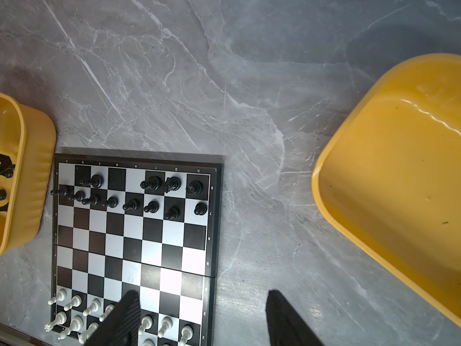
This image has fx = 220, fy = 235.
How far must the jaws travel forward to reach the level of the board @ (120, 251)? 0.186 m
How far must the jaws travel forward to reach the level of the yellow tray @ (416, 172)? 0.150 m
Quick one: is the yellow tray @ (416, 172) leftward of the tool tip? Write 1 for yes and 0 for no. 0
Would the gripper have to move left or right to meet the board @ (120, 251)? left
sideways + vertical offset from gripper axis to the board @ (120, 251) 0.121 m to the left / 0.153 m down
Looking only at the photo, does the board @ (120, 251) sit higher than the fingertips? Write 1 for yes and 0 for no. 1
